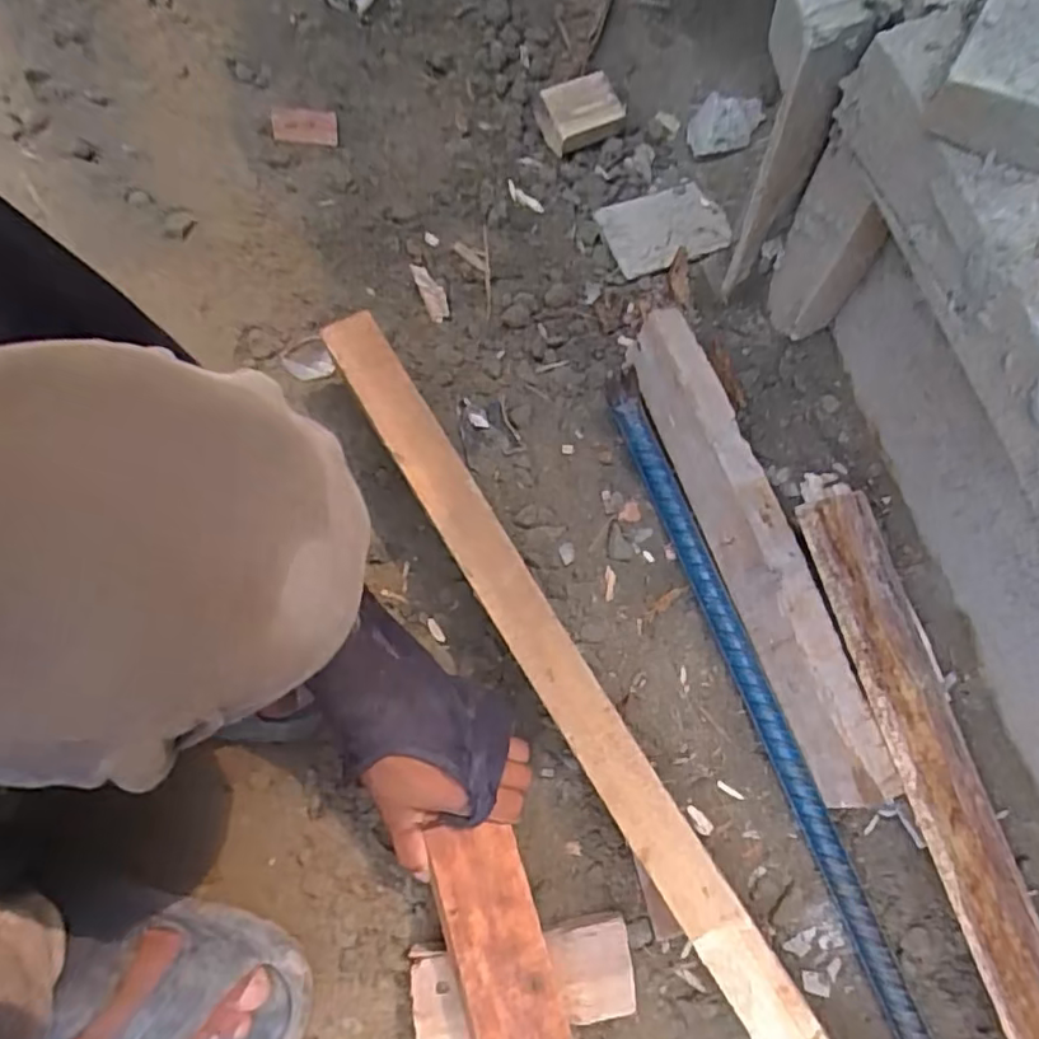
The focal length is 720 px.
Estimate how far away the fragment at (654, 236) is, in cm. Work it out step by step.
Edges: (608, 247), (723, 210)
Actual size ≈ 12.6 cm
Apparent size = √((723 − 608)² + (247 − 210)²) = 121 px
Distance from the camera = focal length × actual size / apparent size = 720 × 12.6 / 121 = 75.0 cm
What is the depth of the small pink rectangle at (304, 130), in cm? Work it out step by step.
Edges: (270, 123), (338, 129)
Actual size ≈ 6.7 cm
Apparent size = √((338 − 270)² + (129 − 123)²) = 68 px
Distance from the camera = focal length × actual size / apparent size = 720 × 6.7 / 68 = 70.9 cm
